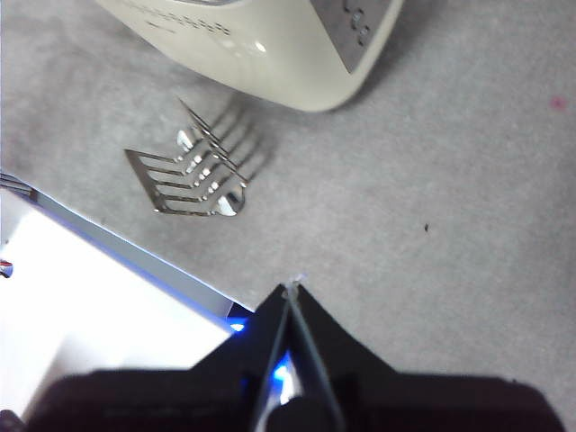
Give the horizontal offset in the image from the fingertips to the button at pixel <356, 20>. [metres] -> right: 0.044
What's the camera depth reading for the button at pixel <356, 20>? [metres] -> 0.287
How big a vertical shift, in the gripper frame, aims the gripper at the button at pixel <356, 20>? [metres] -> up: 0.096
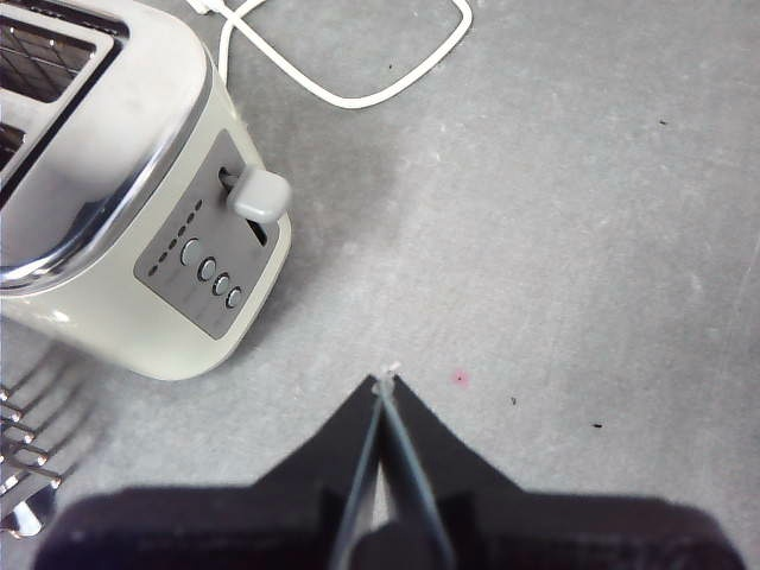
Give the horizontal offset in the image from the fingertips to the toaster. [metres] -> left: 0.103
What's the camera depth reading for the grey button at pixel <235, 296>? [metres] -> 0.321
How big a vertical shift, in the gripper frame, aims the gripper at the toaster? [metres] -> up: 0.013
